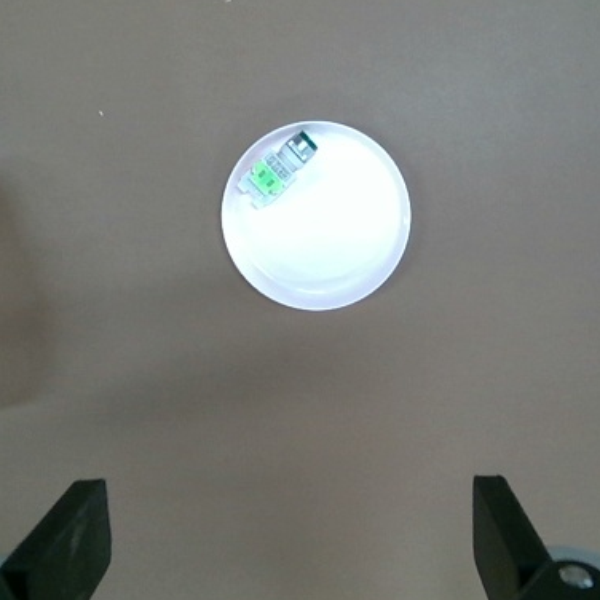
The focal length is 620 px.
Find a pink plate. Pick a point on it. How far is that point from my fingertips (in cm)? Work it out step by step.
Where the fingertips would meet: pixel (291, 489), depth ≈ 16.4 cm
Pink plate: pixel (345, 254), depth ≈ 61.9 cm
Forward = object depth − fingertip depth = 61.9 − 16.4 = 45.5 cm
Right of the fingertips ≈ 2.4 cm
Down from the fingertips ≈ -6.9 cm
Distance = √(forward² + right² + down²) = √(45.5² + 2.4² + (-6.9)²) = 46.1 cm
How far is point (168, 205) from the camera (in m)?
0.623
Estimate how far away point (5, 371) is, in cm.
65.2
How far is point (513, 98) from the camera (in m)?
0.598
